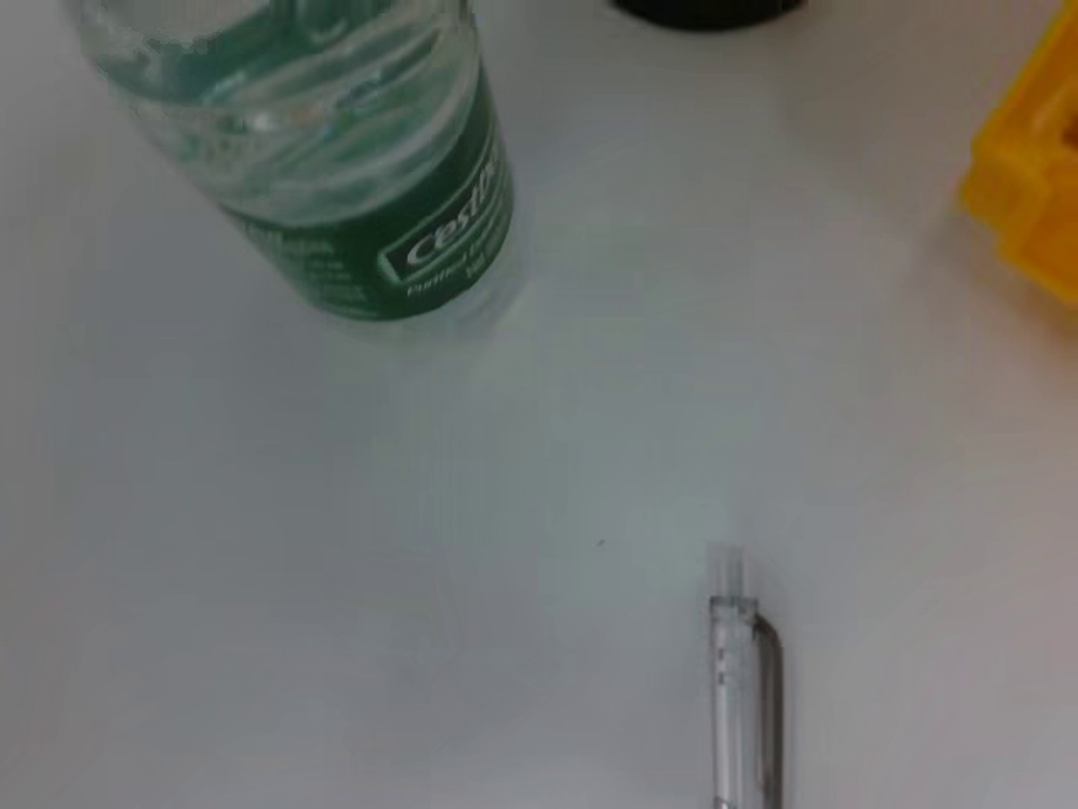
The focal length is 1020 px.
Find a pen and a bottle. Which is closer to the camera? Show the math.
Pen: at (745, 707), depth ≈ 23.5 cm
Bottle: at (336, 150), depth ≈ 16.9 cm
Compare the depths: 16.9 < 23.5
Answer: bottle
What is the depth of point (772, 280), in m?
0.260
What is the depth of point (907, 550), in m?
0.242
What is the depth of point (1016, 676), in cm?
23.4
